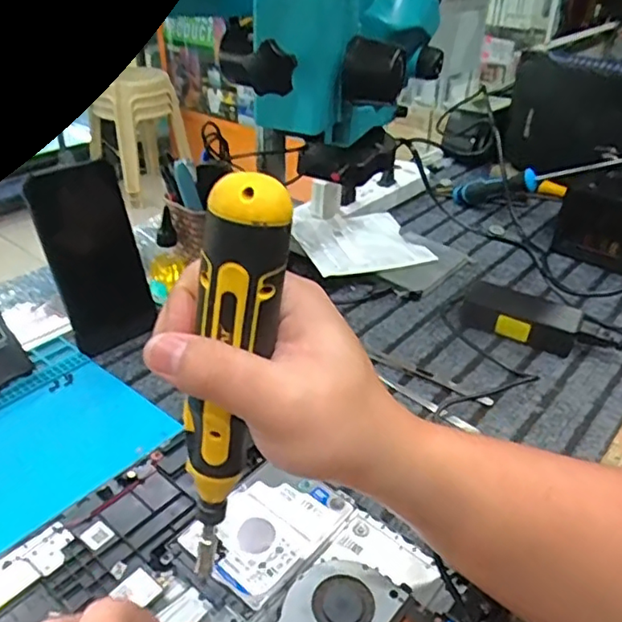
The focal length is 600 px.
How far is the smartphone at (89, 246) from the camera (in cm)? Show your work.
Opposite edges: (63, 167), (124, 342)
Actual size across the line of sight ~ 16.3 cm
Size in pixels = sqrt((124 - 63)**2 + (342 - 167)**2) = 185 px
Distance from the camera = focal length * actual size / size in pixels = 600 * 16.3 / 185 = 52.9 cm
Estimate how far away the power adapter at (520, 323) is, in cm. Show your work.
Opposite edges: (462, 301), (576, 335)
Actual size across the line of sight ~ 11.5 cm
Size in pixels = sqrt((576 - 462)**2 + (335 - 301)**2) = 119 px
Distance from the camera = focal length * actual size / size in pixels = 600 * 11.5 / 119 = 58.0 cm
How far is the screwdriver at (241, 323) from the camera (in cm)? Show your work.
Opposite edges: (254, 172), (207, 577)
Actual size across the line of sight ~ 18.9 cm
Size in pixels = sqrt((254 - 207)**2 + (577 - 172)**2) = 408 px
Distance from the camera = focal length * actual size / size in pixels = 600 * 18.9 / 408 = 27.8 cm
